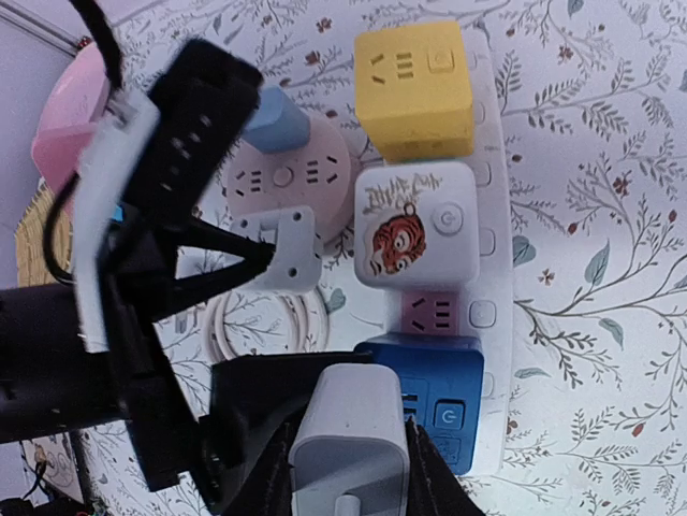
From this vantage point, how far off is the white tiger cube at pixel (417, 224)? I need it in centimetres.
About 16 centimetres.
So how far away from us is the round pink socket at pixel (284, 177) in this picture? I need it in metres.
Depth: 0.25 metres.
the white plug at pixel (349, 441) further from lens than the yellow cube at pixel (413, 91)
Nope
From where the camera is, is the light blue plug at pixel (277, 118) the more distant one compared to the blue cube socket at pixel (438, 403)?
Yep
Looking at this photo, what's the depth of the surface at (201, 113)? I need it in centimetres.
I'd say 8 centimetres.
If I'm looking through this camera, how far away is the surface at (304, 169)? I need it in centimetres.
I'd estimate 25 centimetres.
